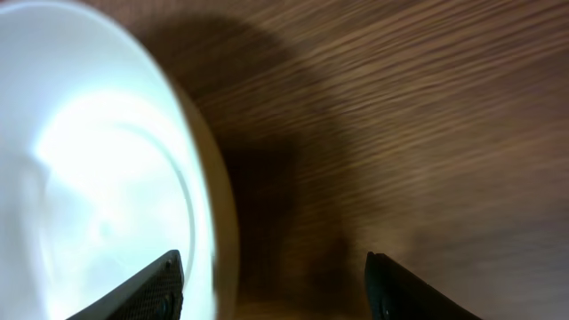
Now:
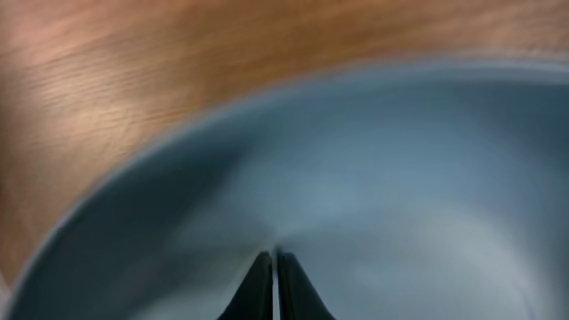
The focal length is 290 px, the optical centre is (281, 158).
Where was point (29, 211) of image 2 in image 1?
out of view
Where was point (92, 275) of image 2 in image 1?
out of view
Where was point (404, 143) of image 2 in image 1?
out of view
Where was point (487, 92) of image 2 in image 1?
out of view
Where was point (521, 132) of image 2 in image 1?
out of view
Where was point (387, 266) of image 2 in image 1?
out of view
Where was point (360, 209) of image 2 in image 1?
out of view
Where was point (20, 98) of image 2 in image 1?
out of view
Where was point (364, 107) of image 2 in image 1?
out of view
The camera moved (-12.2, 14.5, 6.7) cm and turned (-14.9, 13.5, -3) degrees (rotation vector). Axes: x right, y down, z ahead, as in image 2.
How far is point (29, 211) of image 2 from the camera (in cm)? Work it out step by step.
In image 1: out of view, so can't triangulate
Estimated depth ≈ 11.2 cm
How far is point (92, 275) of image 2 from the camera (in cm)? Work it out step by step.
In image 1: out of view, so can't triangulate
Estimated depth ≈ 11.2 cm
